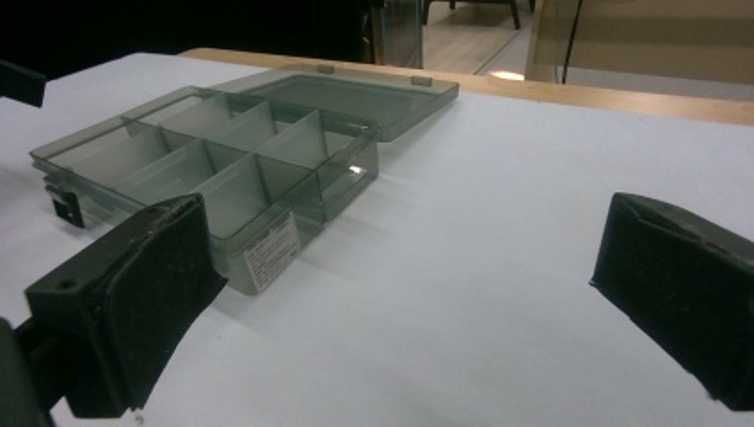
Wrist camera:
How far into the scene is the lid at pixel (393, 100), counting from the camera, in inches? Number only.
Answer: 15
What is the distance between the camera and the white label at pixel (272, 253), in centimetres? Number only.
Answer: 20
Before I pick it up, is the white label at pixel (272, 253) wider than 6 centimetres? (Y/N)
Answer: N
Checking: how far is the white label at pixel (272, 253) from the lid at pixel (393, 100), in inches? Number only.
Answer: 9
